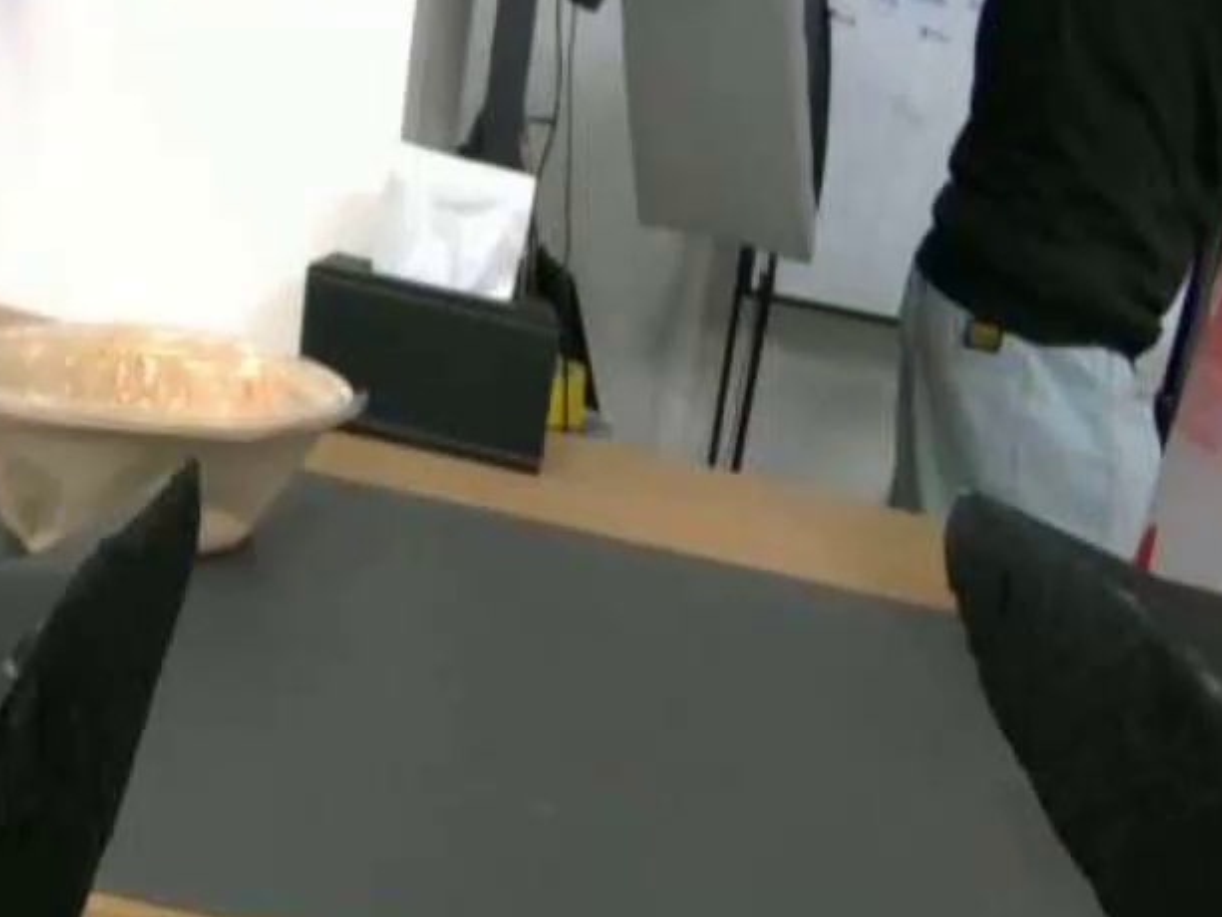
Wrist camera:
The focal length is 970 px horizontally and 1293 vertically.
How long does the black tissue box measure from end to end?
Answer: 19.1 cm
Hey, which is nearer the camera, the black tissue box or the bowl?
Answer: the bowl
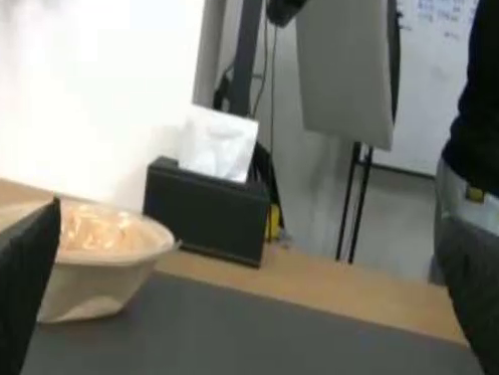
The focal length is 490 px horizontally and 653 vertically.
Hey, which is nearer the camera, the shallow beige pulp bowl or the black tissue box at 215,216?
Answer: the shallow beige pulp bowl
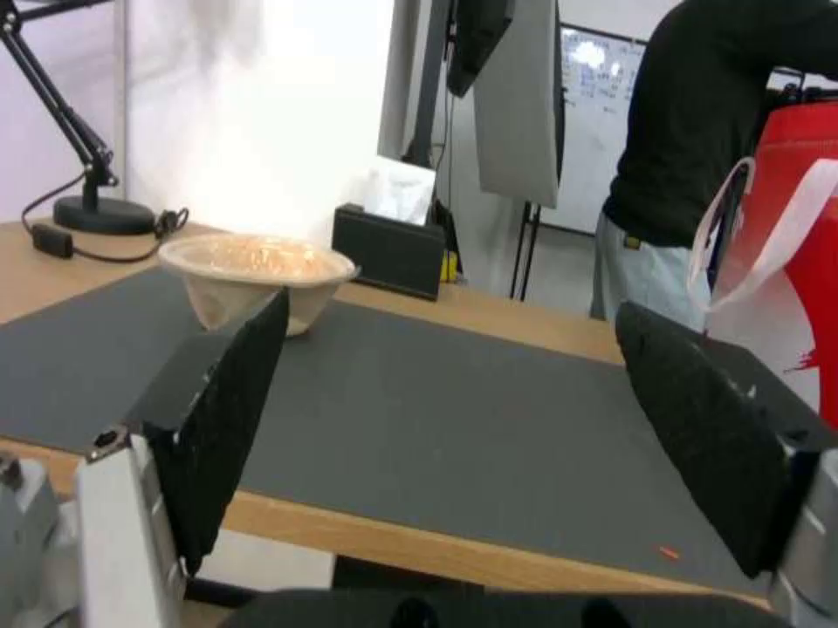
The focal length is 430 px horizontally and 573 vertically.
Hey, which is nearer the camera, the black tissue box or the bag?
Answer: the bag
